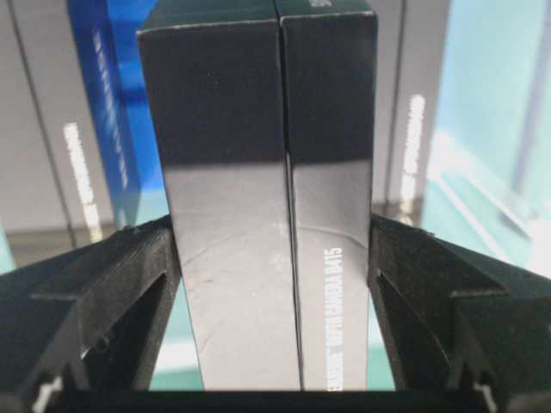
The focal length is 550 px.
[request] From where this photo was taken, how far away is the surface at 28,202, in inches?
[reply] It's about 9.9in away.
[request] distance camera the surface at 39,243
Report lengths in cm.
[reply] Around 26.4cm.
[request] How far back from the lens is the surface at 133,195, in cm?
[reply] The camera is 32.1cm from the surface at 133,195.
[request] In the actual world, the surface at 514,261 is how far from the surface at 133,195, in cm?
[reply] About 21.2cm.
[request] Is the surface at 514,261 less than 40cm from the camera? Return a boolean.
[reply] true
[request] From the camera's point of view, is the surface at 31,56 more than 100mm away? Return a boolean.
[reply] true
